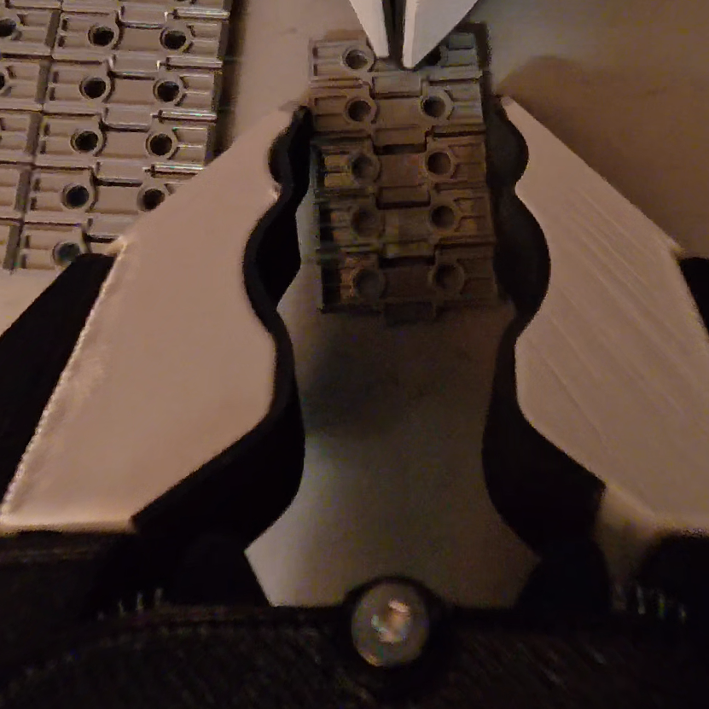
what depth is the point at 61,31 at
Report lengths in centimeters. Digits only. 14.4
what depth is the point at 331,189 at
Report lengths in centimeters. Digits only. 14.2
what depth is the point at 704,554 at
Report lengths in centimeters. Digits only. 6.5
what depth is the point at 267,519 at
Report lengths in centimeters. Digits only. 8.2
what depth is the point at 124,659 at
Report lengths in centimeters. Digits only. 5.8
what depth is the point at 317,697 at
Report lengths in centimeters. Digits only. 5.6
